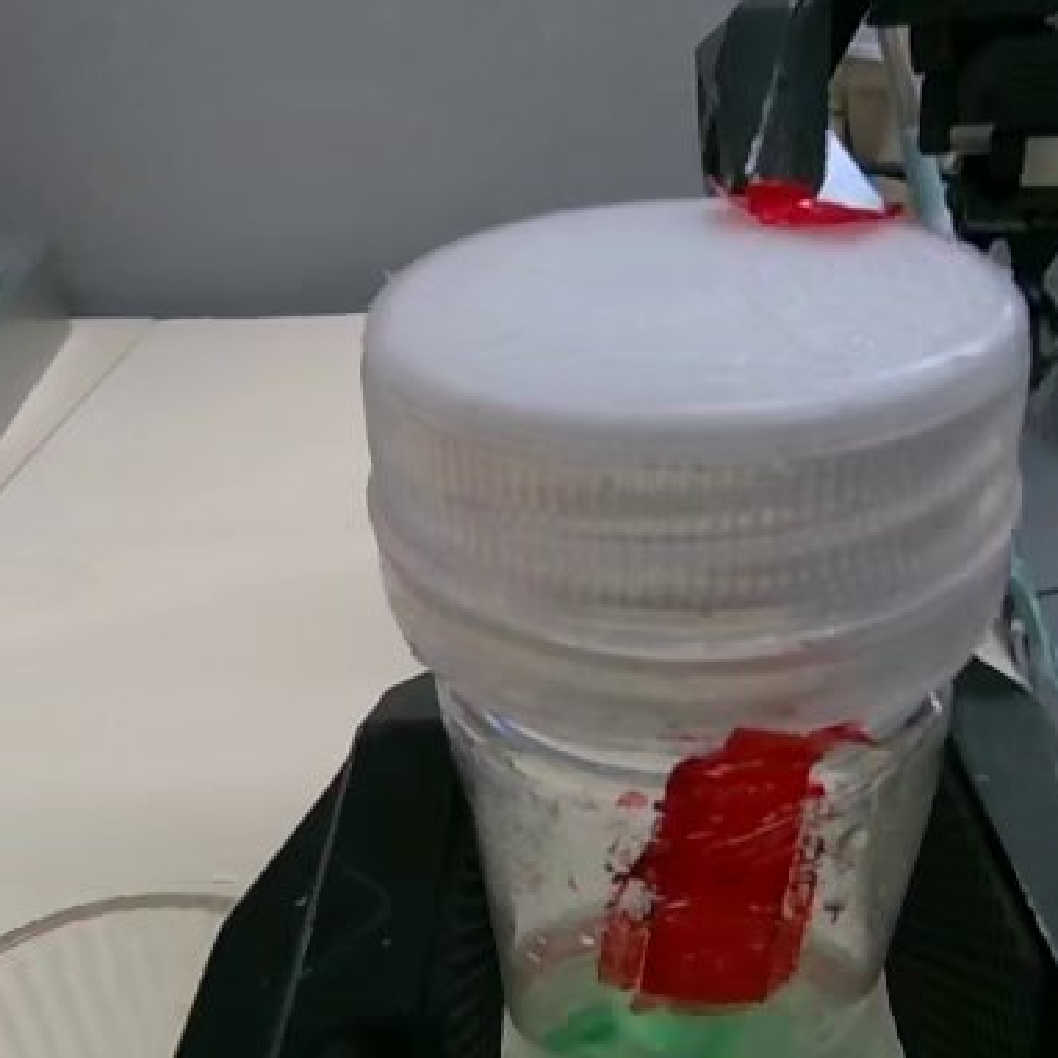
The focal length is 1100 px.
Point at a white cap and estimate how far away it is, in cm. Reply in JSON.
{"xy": [693, 450], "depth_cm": 5.0}
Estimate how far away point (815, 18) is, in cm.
13.9
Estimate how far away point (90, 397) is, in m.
0.55
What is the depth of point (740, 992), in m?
0.07
